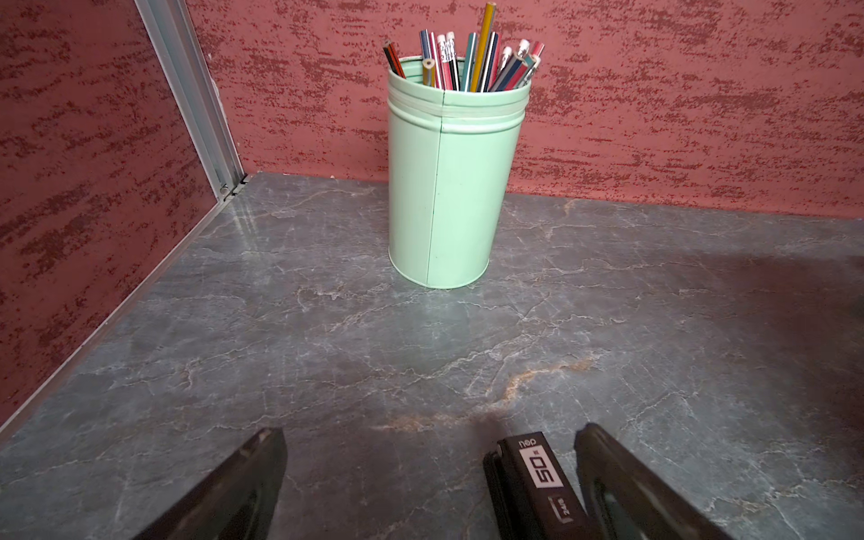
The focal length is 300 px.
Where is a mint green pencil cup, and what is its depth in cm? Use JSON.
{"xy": [454, 132], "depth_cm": 19.3}
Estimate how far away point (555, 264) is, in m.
0.320
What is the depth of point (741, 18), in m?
0.323
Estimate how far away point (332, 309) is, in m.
0.260
